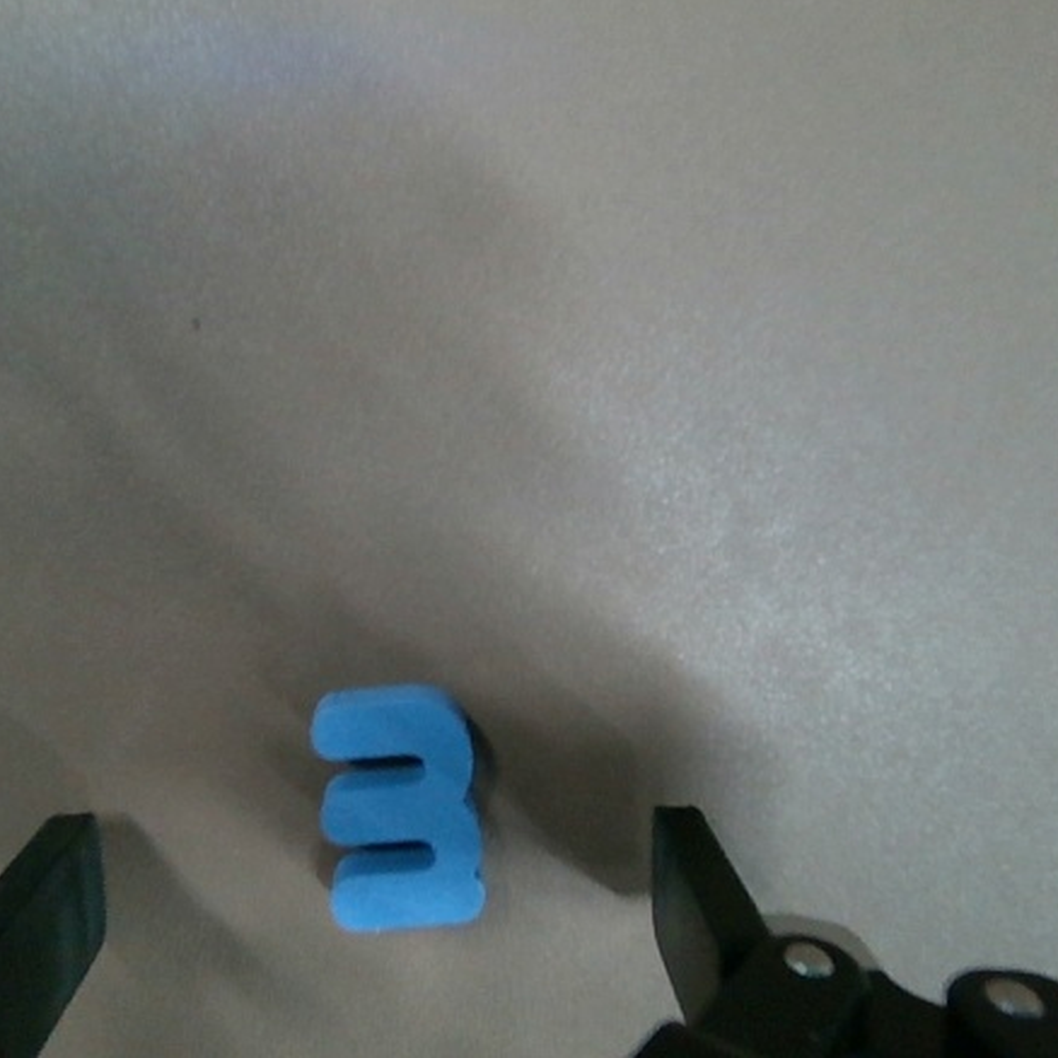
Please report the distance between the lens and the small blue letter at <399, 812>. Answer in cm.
14.3cm.
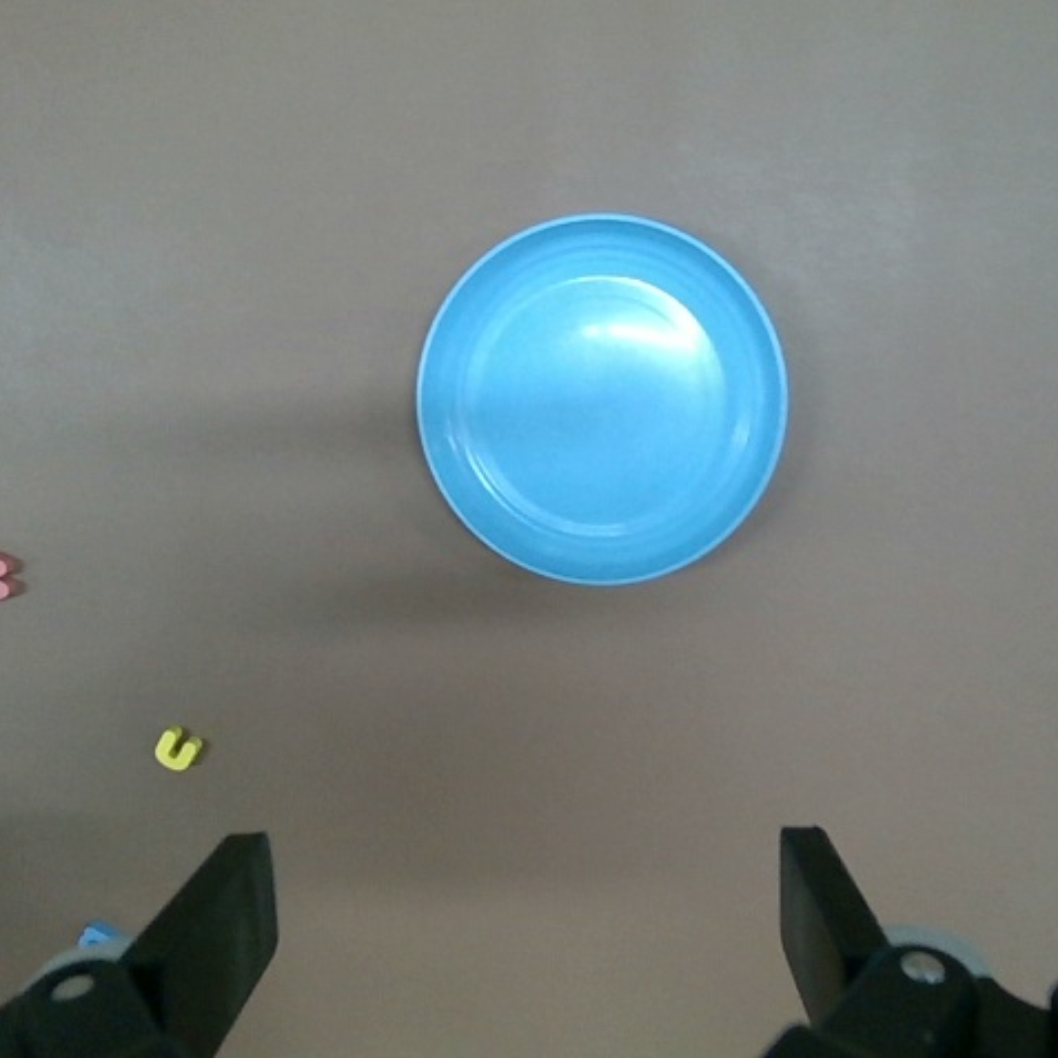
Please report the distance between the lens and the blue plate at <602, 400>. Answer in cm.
47.4cm.
